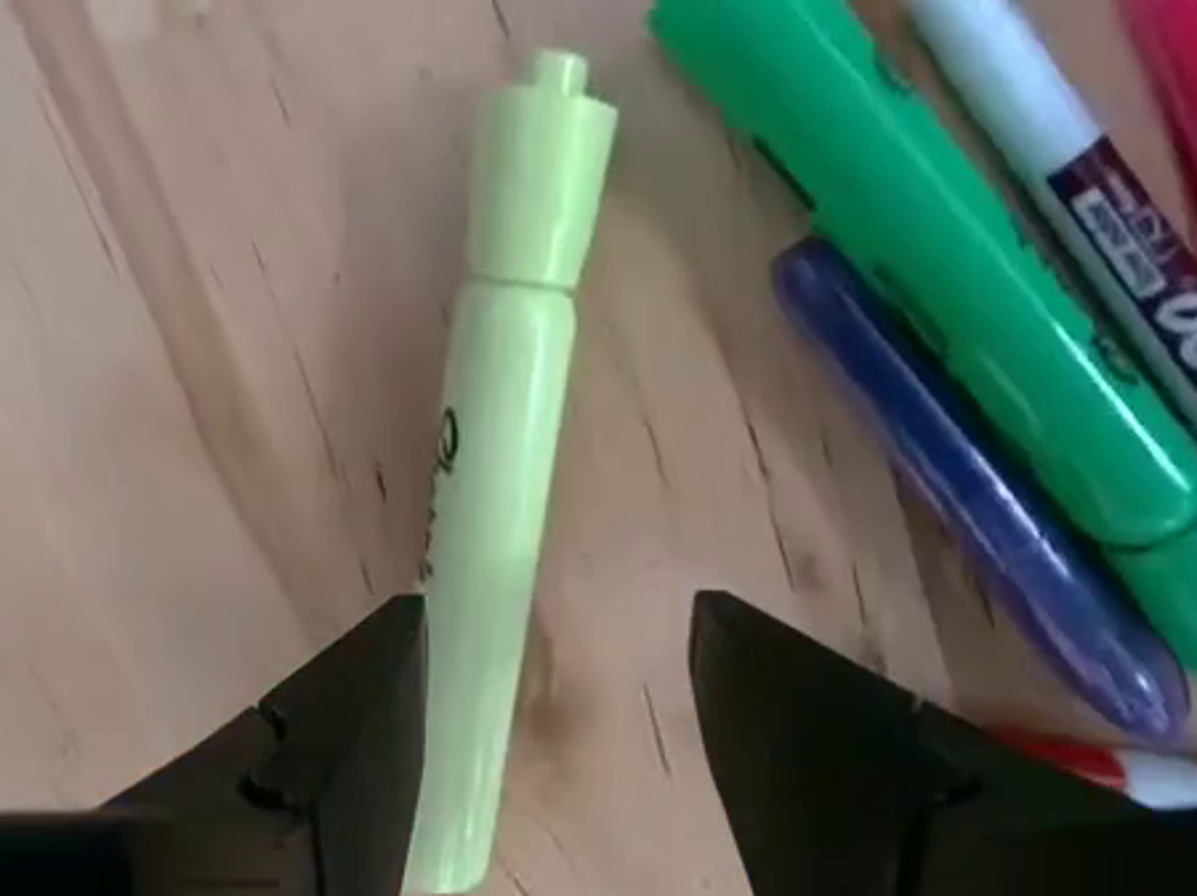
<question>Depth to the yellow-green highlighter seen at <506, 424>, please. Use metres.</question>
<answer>0.108 metres</answer>
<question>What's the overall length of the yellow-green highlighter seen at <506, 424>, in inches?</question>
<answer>4.3 inches</answer>
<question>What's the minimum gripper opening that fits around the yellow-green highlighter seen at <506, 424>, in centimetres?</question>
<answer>1.5 centimetres</answer>
